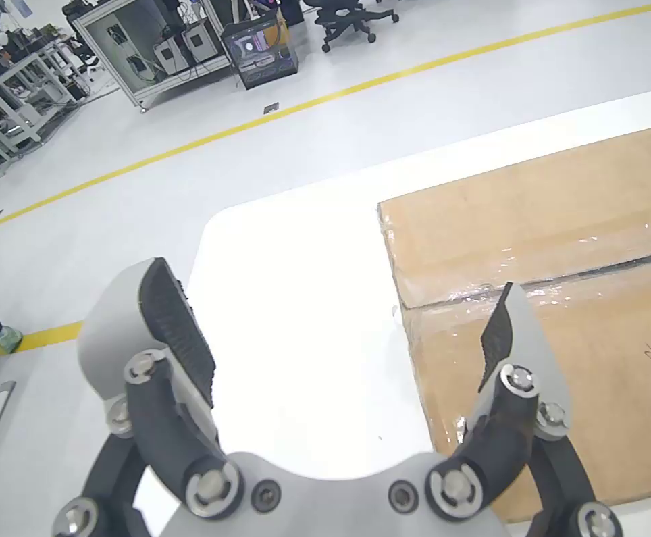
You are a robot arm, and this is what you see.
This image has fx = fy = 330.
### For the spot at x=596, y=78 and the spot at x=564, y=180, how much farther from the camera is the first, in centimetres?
124.9 cm

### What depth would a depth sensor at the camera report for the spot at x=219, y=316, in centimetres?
48.6 cm

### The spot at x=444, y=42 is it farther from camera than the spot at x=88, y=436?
yes

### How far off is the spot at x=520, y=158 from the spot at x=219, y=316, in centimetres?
52.6 cm

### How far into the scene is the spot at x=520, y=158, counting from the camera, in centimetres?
49.1 cm

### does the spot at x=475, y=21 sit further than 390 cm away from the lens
no

